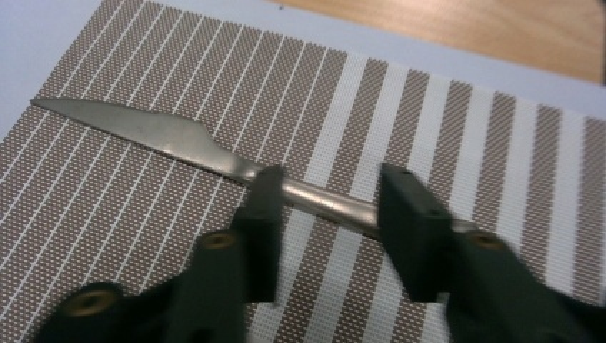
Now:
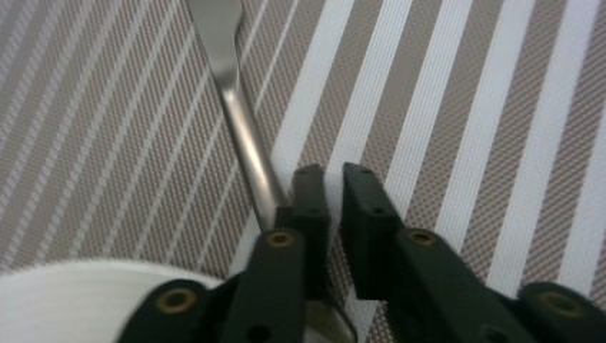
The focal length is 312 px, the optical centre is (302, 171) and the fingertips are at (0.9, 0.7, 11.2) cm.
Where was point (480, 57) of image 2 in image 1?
[458, 135]
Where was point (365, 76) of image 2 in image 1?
[370, 142]
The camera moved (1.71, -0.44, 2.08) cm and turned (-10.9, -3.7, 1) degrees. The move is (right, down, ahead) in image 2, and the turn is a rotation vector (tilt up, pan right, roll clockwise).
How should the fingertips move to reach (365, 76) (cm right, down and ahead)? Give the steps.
Match in image 1: (370, 142)
Lens distortion: small
Corrected for the turn = (370, 142) rotated by (10.9, 3.7, -1) degrees = (393, 78)
Disparity in x = 393 - 365 = 28 px
Pixels from centre = 393 - 302 = 91 px
Depth = (focal length * move right - pixels from centre * move ahead) / disparity = (312 * 1.71 - 91 * 2.08) / 28 = (533.52 - 189.28) / 28 = 344.24 / 28 = 12.3 cm
Right of the camera = (x - centre x) * depth / focal length = (365 - 302) * 12.3 / 312 = 2.5 cm
Down from the camera = (y - centre y) * depth / focal length = (76 - 171) * 12.3 / 312 = -3.7 cm
Offset = (right, down, depth) - fingertips = (2.5, -3.7, 12.3) - (0.9, 0.7, 11.2) = (1.6, -4.4, 1.1) cm
If I closed now, would that point be between the fingertips? no
